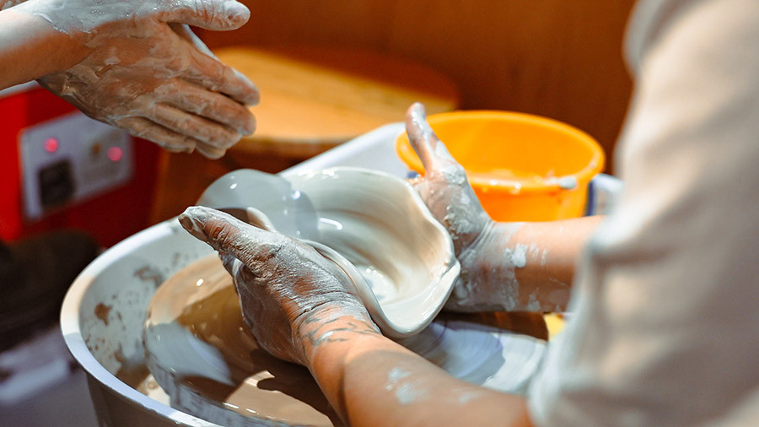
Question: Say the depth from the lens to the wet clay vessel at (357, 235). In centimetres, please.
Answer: 87.7cm

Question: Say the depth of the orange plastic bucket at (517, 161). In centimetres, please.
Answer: 111.2cm

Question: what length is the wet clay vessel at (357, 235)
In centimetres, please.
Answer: 19.2cm

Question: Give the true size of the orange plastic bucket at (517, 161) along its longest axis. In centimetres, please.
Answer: 18.9cm

